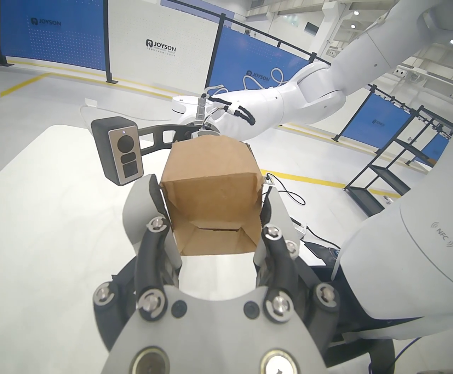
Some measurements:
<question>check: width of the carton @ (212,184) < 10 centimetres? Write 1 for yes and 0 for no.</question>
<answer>1</answer>
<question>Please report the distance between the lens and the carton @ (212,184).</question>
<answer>4.2 inches from the camera.</answer>
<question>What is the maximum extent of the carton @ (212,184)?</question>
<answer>3.8 inches end to end.</answer>
